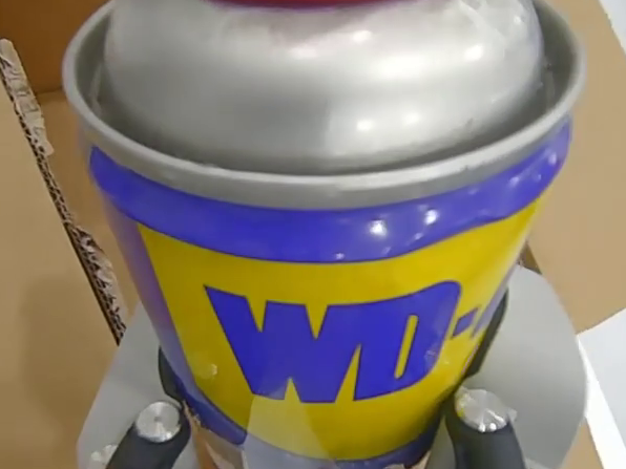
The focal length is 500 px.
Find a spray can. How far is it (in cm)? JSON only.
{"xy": [320, 164], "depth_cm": 5.3}
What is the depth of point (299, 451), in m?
0.09
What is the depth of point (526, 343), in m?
0.09
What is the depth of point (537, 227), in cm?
29.6
